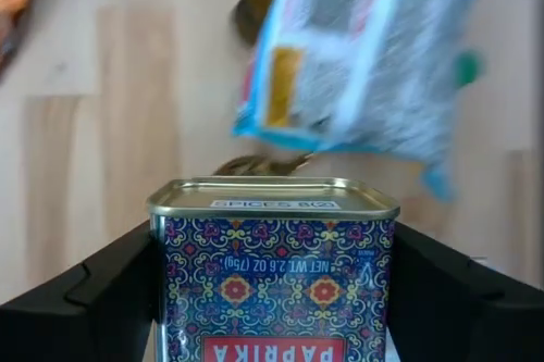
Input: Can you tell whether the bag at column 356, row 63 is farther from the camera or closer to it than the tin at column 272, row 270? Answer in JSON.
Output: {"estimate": "farther"}
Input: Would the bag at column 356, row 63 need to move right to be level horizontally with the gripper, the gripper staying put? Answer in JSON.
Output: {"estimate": false}
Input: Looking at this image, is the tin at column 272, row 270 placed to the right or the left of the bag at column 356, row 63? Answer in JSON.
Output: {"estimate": "left"}
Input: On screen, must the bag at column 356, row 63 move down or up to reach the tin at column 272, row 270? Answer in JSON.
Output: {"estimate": "down"}
